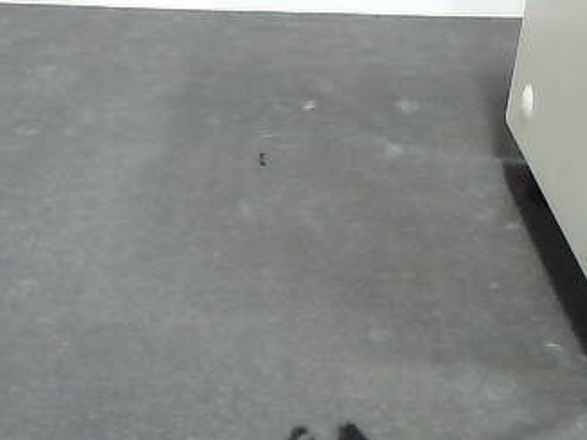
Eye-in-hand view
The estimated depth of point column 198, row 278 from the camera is 36.5cm.
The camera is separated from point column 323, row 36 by 65.8cm.
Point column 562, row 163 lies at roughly 35.1cm from the camera.
